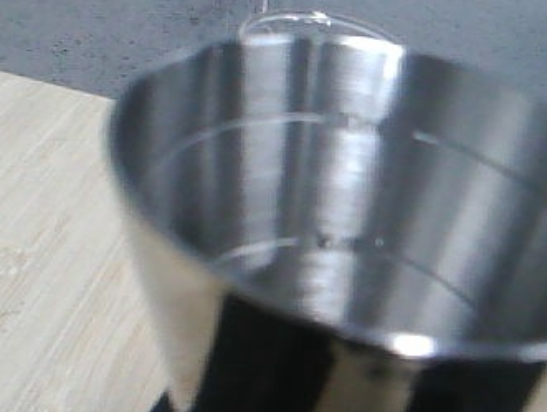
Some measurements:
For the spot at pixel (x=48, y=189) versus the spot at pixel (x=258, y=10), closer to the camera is the spot at pixel (x=48, y=189).
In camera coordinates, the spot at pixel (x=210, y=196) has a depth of 10.0 cm.
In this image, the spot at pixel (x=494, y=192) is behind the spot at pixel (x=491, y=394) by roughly 3.8 cm.
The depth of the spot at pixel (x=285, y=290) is 11.3 cm.
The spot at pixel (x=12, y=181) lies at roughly 25.6 cm from the camera.
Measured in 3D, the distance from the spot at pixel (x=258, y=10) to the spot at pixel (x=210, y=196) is 38.0 cm.
